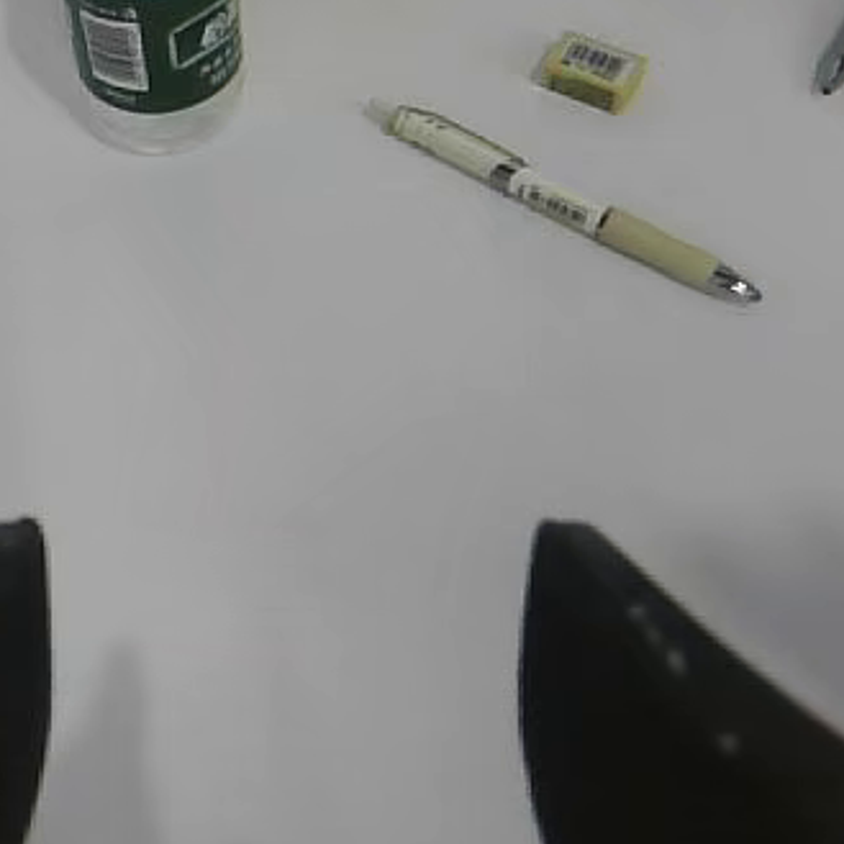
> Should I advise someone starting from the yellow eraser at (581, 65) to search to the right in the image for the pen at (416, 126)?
no
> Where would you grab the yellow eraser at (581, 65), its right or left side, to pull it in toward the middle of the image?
left
